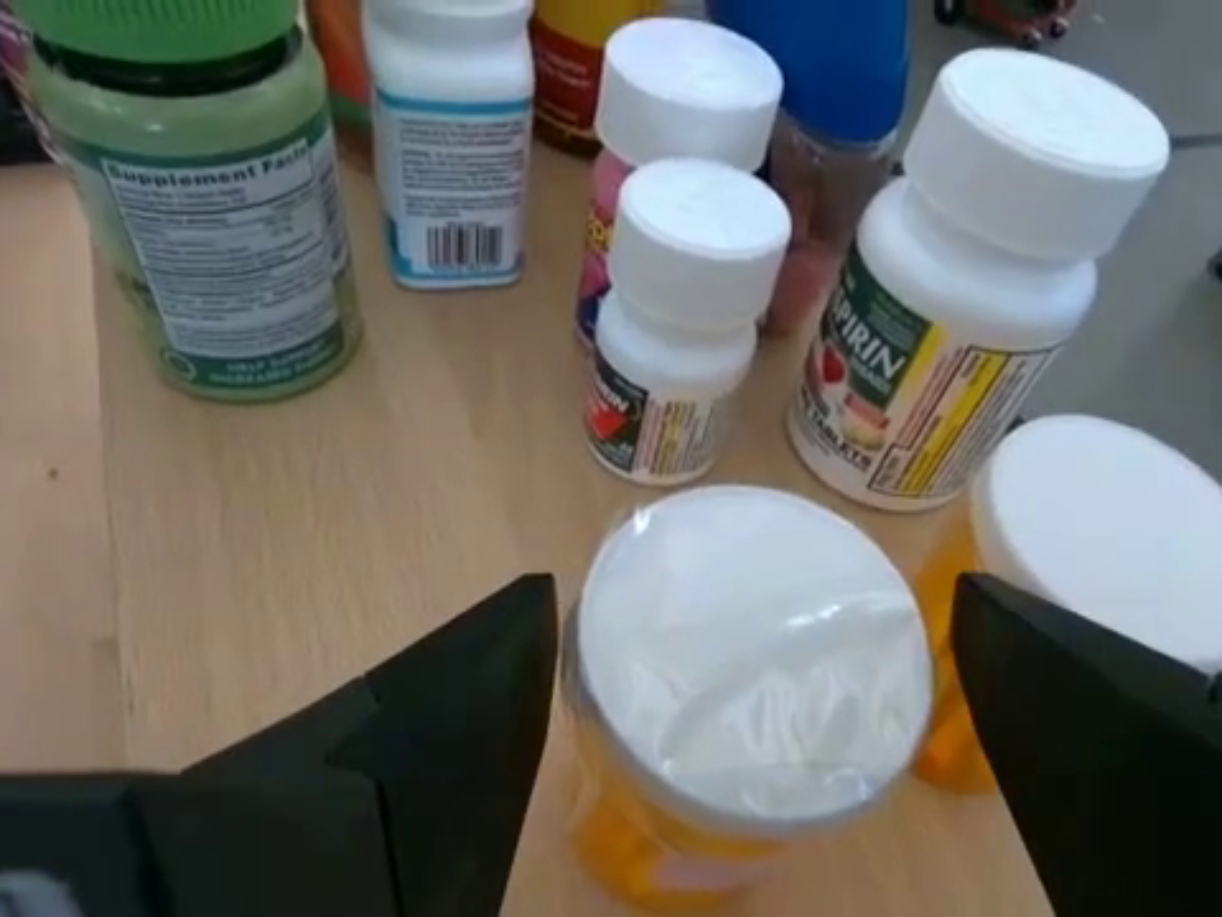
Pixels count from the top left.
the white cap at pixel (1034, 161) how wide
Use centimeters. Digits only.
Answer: 4.0
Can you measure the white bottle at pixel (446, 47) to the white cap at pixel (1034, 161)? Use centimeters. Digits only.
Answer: 12.3
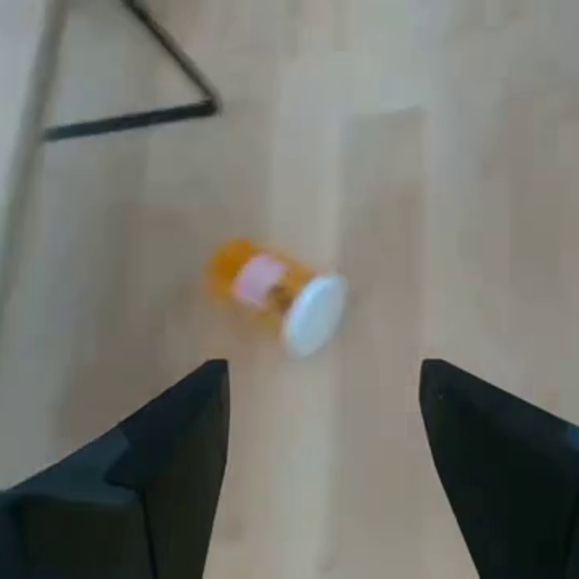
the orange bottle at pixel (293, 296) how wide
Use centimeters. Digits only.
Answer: 3.9
